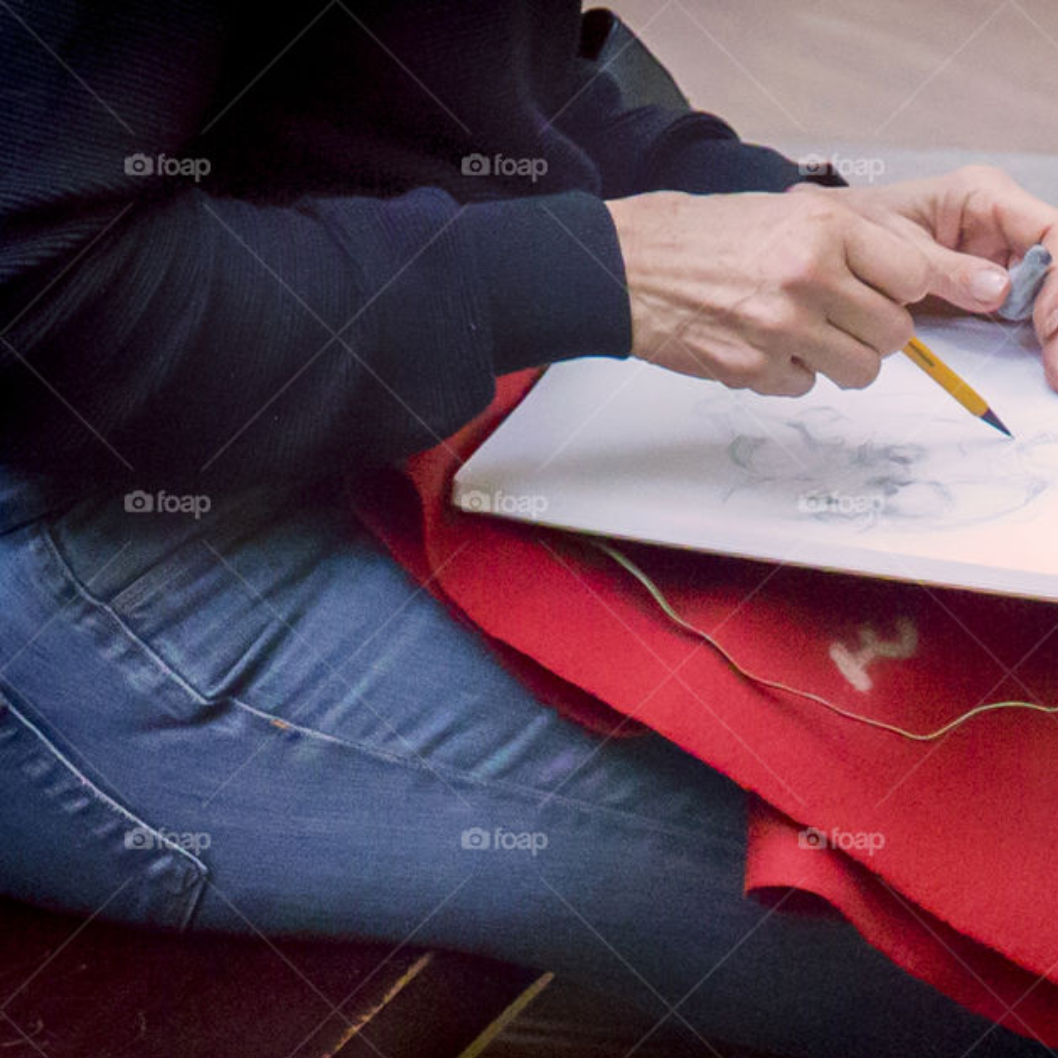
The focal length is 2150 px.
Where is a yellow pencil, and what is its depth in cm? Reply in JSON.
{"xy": [954, 384], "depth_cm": 81.4}
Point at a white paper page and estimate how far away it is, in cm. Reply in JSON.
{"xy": [942, 469], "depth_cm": 79.7}
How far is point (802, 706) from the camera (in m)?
0.74
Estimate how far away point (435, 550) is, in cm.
77.6
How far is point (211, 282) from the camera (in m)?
0.72
